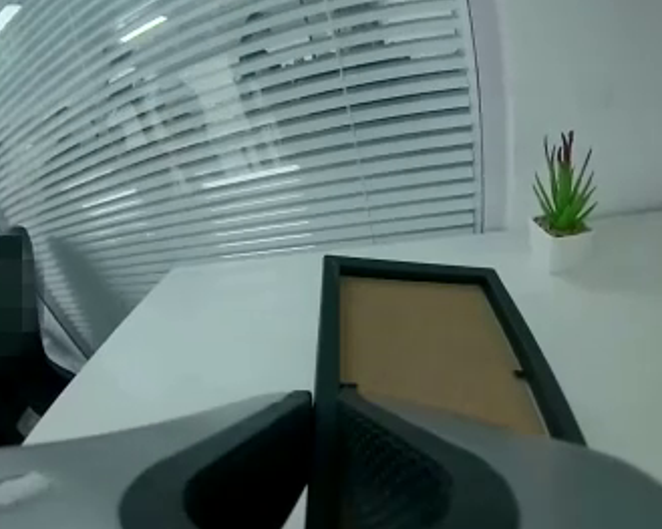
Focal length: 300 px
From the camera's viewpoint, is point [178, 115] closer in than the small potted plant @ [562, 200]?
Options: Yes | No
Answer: No
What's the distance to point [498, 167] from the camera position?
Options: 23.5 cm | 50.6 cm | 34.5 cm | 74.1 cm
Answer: 34.5 cm
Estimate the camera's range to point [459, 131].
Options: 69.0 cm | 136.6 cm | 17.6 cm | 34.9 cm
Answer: 34.9 cm
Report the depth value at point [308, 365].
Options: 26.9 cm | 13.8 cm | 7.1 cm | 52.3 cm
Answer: 26.9 cm
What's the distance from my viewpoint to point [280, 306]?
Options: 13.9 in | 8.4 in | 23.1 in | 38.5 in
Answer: 13.9 in
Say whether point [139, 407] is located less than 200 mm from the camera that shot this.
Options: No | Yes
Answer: No
